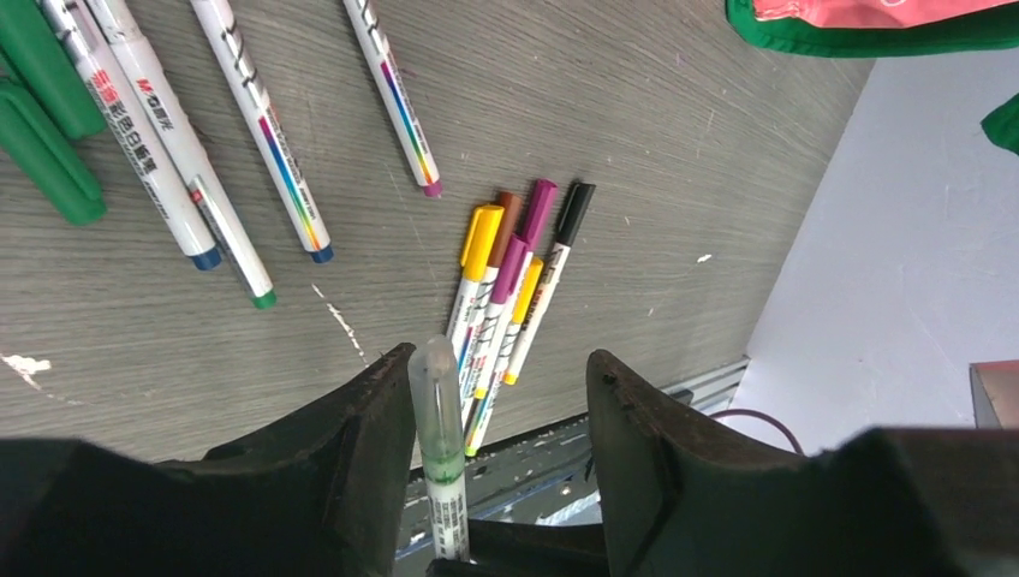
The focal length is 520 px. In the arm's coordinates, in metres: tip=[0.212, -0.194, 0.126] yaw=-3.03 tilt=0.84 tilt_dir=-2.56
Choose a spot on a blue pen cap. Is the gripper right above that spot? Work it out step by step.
Blue pen cap: pixel (207, 261)
Spot straight below the gripper: (327, 246)
Gap right in the picture ≈ -0.044 m
Gap up in the picture ≈ 0.009 m (measured in the arm's xy plane; from this camera angle, the point appears below the landing spot)
Picture right, in the arm's axes = (cos(yaw), sin(yaw)) = (cos(-3.03), sin(-3.03)) = (-0.994, -0.111)
Picture up, in the arm's axes = (-sin(yaw), cos(yaw)) = (0.111, -0.994)
Move = gap right × picture right + gap up × picture up = -0.044 × (-0.994, -0.111) + 0.009 × (0.111, -0.994) = (0.045, -0.004) m
Target = tip + move = (0.212, -0.194) + (0.045, -0.004) = (0.257, -0.198) m
Length of the move = √(0.045² + (-0.004)²) = 0.045 m
Lined up (within 0.02 m)? 0.045 ≥ 0.02, so no
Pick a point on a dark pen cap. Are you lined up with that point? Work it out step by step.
Dark pen cap: pixel (582, 191)
Spot straight below the gripper: (327, 246)
Gap right in the picture ≈ 0.165 m
Gap up in the picture ≈ -0.016 m (measured in the arm's xy plane; from this camera angle, the point appears above the landing spot)
Picture right, in the arm's axes = (cos(yaw), sin(yaw)) = (cos(-3.03), sin(-3.03)) = (-0.994, -0.111)
Picture up, in the arm's axes = (-sin(yaw), cos(yaw)) = (0.111, -0.994)
Move = gap right × picture right + gap up × picture up = 0.165 × (-0.994, -0.111) + (-0.016) × (0.111, -0.994) = (-0.166, -0.002) m
Target = tip + move = (0.212, -0.194) + (-0.166, -0.002) = (0.046, -0.196) m
Length of the move = √((-0.166)² + (-0.002)²) = 0.166 m
Lined up (within 0.02 m)? 0.166 ≥ 0.02, so no
